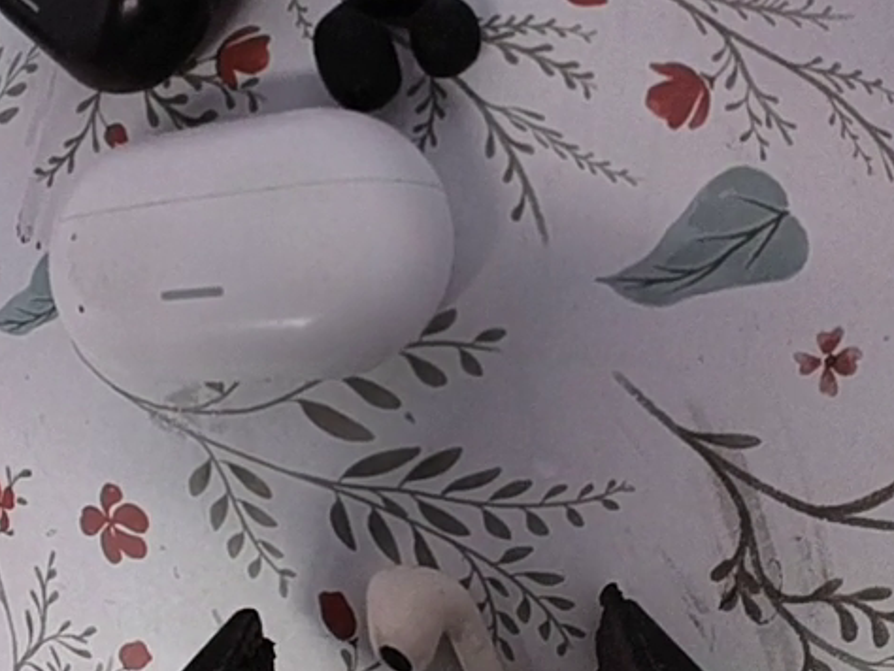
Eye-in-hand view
Operator: The black earhook remains still. In the picture, must the closed white case seen at column 251, row 245 travel down or up to get to it?
Robot: up
Operator: hey, quick one: which side does the closed white case seen at column 251, row 245 need to scoot toward to be centred horizontally in the picture?
Robot: right
Operator: Quick check: is the closed white case seen at column 251, row 245 too wide for fingers that open to 9 centimeters?
Robot: no
